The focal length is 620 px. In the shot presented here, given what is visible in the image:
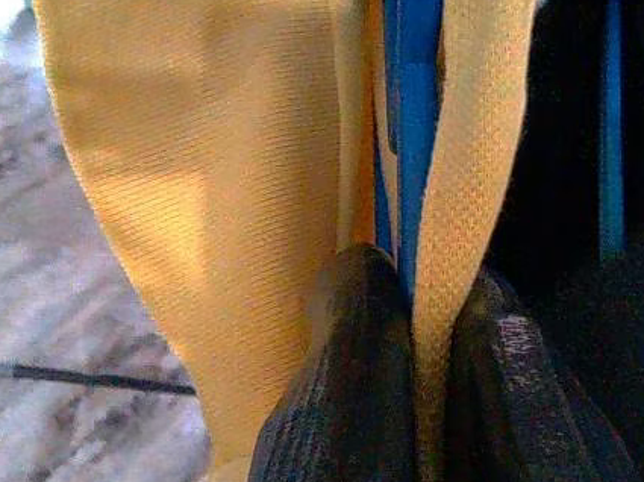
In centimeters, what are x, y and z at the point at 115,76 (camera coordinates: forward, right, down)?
(12.3, -4.0, -3.2)

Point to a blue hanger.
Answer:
(408, 73)

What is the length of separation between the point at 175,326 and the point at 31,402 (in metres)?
0.810

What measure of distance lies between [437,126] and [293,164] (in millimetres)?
49

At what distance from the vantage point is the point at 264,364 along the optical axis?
0.122 metres

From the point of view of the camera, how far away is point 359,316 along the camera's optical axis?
0.070 metres

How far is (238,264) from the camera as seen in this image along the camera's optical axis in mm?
121

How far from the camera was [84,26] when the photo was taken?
4.72 inches

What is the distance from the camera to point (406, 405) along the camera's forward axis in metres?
0.064

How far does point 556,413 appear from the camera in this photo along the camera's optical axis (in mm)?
60

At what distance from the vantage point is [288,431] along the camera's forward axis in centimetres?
6.2

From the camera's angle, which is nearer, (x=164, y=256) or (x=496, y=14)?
(x=496, y=14)

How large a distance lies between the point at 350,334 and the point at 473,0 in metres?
0.041

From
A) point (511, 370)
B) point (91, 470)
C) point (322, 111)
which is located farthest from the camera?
point (91, 470)

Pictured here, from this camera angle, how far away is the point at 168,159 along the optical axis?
4.92 inches

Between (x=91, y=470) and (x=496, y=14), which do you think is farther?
(x=91, y=470)

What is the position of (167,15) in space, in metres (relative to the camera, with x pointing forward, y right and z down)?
(0.120, -0.029, -0.043)
